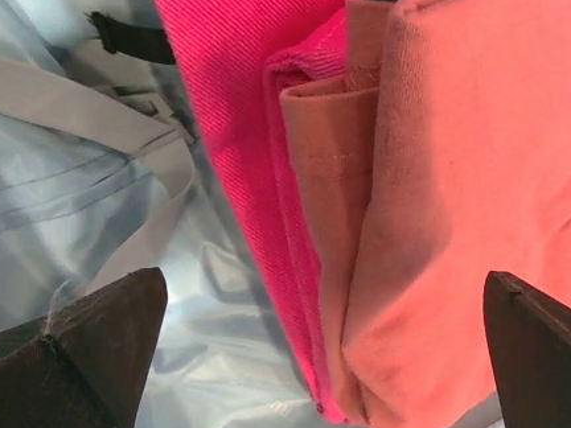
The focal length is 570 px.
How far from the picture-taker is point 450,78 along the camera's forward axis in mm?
143

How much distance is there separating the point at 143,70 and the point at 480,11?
14.6 centimetres

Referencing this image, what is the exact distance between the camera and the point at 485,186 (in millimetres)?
168

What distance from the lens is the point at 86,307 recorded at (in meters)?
0.118

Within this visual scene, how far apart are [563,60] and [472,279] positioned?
0.075 m

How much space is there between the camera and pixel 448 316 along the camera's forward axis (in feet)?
0.607

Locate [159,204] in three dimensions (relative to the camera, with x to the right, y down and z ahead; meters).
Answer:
(-0.058, -0.005, 0.274)

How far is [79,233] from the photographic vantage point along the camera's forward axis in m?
0.247

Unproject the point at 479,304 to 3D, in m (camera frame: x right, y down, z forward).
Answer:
(0.068, 0.032, 0.195)

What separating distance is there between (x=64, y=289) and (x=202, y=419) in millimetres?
122

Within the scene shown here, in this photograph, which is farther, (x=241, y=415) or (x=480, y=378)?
(x=241, y=415)

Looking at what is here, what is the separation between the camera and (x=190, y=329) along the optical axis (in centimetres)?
29.2

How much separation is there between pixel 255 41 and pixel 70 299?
0.450ft

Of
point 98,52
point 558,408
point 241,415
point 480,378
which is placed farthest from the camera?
point 241,415

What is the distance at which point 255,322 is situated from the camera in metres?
0.309

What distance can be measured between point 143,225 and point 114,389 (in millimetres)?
139

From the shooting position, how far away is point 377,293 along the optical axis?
0.168 meters

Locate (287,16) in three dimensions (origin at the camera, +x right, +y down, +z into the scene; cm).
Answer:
(0.1, -6.3, 18.4)

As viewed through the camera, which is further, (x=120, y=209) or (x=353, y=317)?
(x=120, y=209)

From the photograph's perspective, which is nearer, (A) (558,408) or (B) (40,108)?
(A) (558,408)

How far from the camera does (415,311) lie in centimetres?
17.5

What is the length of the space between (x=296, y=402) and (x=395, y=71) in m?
0.252

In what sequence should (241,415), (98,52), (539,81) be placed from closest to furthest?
(539,81)
(98,52)
(241,415)
